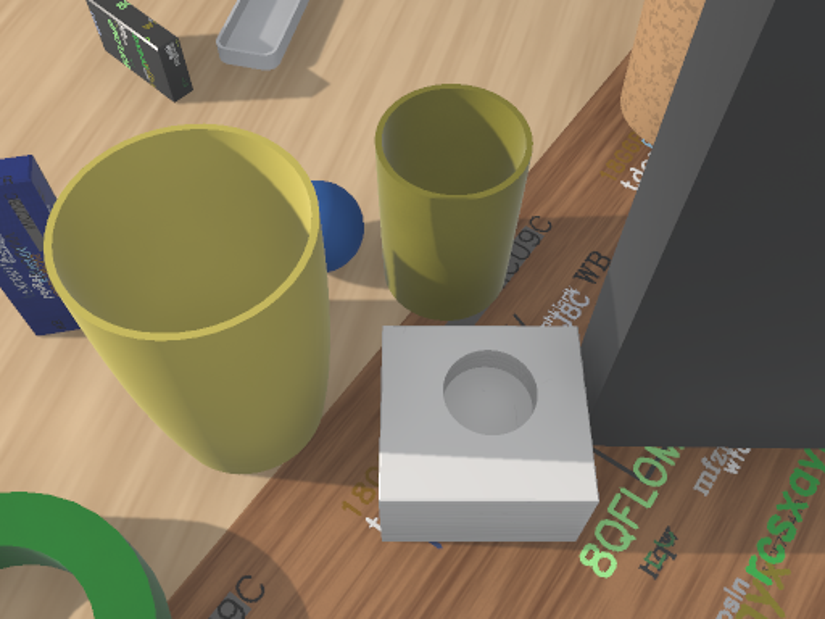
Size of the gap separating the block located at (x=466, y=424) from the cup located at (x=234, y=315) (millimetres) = 18 millimeters
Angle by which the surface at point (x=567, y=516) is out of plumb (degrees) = 0 deg
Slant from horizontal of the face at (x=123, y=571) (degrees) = 0 deg
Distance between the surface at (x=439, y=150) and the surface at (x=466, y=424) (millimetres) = 116 millimeters
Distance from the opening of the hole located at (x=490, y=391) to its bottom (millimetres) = 13 millimeters
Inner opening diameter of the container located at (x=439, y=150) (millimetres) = 52 millimeters
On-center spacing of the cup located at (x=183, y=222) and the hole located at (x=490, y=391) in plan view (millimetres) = 94 millimeters
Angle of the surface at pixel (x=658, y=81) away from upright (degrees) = 2 deg
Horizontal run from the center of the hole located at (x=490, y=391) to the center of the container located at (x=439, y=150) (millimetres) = 84 millimeters
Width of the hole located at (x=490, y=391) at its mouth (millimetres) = 33 millimeters
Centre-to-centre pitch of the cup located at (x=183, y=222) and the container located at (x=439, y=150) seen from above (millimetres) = 104 millimeters
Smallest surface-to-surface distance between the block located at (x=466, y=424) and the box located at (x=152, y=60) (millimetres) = 192 millimeters
